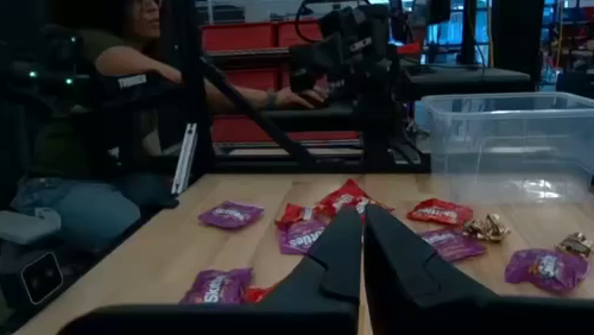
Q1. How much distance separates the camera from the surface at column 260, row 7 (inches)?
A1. Roughly 184.7 inches from the viewpoint.

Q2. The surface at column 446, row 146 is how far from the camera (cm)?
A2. 56.8 centimeters.

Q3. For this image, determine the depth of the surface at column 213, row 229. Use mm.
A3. 577 millimeters, roughly.

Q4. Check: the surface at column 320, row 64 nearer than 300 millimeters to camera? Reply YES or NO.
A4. NO

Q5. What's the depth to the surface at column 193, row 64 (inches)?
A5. Estimated at 29.6 inches.

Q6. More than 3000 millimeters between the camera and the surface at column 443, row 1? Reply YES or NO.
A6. NO

